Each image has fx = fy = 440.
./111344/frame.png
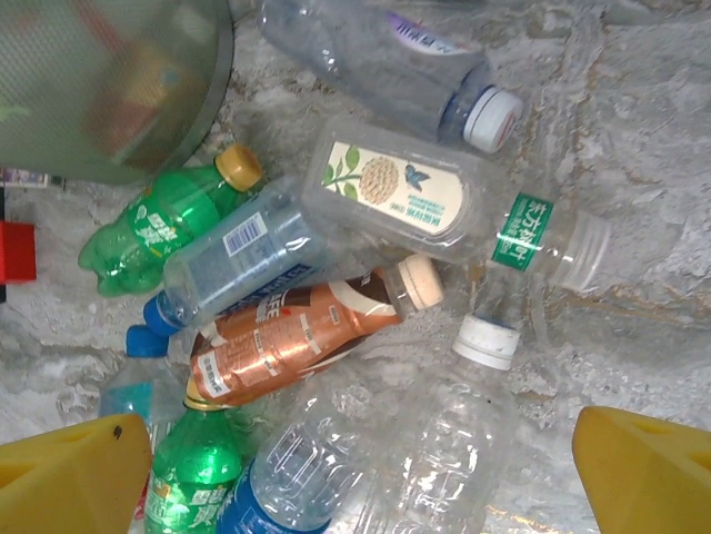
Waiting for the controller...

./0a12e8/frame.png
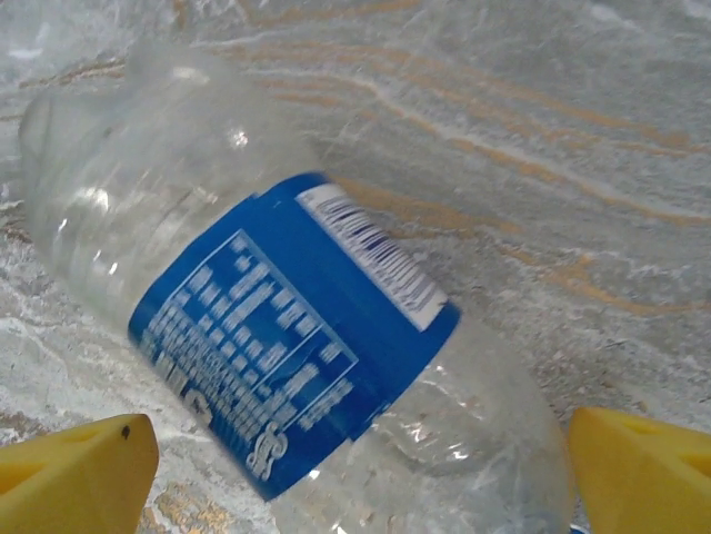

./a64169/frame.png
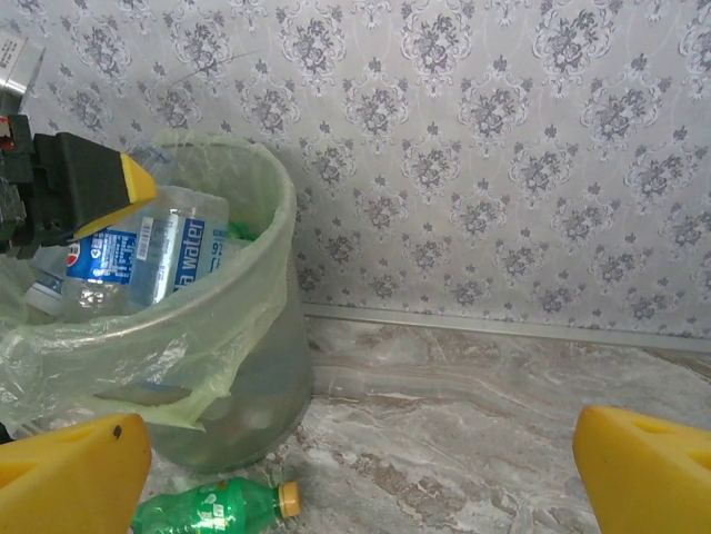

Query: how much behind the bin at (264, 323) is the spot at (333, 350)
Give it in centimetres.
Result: ~25.8 cm
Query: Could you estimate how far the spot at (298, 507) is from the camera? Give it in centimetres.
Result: ~41.7 cm
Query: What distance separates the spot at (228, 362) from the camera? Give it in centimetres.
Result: ~31.8 cm
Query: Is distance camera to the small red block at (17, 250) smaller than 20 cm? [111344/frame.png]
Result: no
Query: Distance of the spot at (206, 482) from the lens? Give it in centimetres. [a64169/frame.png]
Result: ~47.7 cm
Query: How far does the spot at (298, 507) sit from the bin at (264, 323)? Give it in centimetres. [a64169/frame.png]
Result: ~20.7 cm
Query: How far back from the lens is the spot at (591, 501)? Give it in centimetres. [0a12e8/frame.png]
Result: ~8.5 cm
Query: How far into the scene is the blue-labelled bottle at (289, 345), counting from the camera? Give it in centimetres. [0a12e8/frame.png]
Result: ~7.1 cm
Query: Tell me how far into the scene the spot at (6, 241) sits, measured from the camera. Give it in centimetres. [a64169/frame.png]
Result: ~26.3 cm
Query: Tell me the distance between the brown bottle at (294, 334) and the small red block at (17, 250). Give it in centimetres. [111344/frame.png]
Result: ~36.3 cm
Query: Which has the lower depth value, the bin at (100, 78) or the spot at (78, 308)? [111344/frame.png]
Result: the bin at (100, 78)
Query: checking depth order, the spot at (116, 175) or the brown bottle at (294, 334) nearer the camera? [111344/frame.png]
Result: the brown bottle at (294, 334)
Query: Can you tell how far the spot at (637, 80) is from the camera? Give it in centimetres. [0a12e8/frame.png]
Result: ~11.3 cm
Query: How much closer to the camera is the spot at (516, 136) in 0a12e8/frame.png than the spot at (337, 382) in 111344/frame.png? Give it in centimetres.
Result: 18.2 cm
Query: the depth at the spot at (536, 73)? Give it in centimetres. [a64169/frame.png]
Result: ~39.5 cm
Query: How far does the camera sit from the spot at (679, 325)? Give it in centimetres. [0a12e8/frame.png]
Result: ~10.9 cm
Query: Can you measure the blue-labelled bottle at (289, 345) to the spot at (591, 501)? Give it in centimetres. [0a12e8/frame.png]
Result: ~6.8 cm
